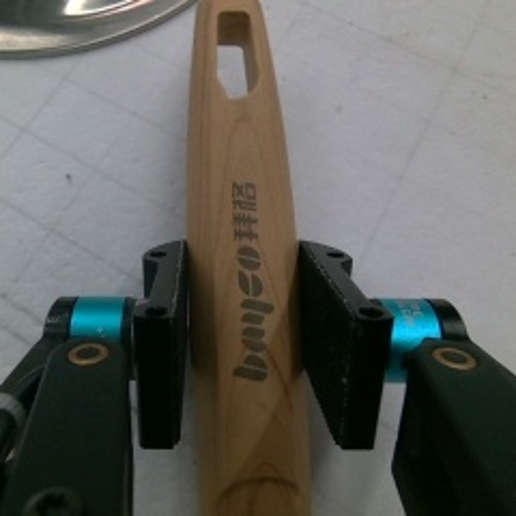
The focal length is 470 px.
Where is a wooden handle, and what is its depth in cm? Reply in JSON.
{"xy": [244, 314], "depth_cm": 8.3}
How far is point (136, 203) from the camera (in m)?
0.122
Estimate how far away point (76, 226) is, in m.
0.120
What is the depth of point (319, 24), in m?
0.139
